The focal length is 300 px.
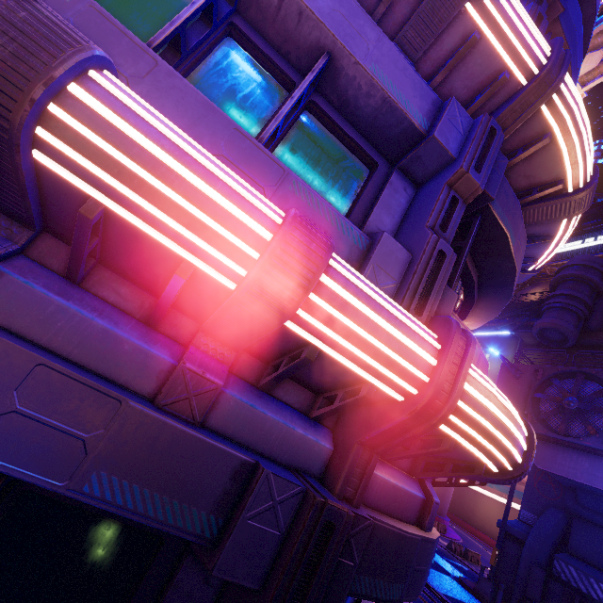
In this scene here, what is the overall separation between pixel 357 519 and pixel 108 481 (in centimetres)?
199

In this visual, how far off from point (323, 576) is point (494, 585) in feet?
71.4

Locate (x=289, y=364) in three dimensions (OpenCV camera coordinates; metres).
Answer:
(-0.11, 0.56, 2.70)

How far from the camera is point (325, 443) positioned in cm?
305

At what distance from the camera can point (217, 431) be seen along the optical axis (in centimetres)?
262

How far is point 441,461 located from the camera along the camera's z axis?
12.2 feet

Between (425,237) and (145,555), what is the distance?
13.2ft

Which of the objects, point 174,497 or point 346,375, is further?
point 346,375

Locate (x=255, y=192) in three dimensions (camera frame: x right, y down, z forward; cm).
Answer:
(-33, -79, 219)

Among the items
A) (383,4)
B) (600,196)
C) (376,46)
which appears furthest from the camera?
(600,196)

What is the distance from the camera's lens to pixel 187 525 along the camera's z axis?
7.20 ft

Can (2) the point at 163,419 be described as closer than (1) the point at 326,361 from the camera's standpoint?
Yes

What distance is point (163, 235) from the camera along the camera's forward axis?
78.8 inches

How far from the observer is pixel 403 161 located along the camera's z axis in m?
3.93

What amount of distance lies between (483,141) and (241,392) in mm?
4026

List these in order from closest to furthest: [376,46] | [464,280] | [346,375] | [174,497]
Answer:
1. [174,497]
2. [346,375]
3. [376,46]
4. [464,280]

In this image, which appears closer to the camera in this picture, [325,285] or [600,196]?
[325,285]

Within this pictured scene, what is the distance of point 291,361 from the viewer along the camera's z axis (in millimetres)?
2713

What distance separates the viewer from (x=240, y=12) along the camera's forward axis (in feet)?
11.1

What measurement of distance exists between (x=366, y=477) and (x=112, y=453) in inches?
85.2

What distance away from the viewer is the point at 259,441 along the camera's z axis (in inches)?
109

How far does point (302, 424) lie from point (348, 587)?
131 centimetres

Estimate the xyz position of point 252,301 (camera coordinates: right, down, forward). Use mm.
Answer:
(-346, -3, 2111)
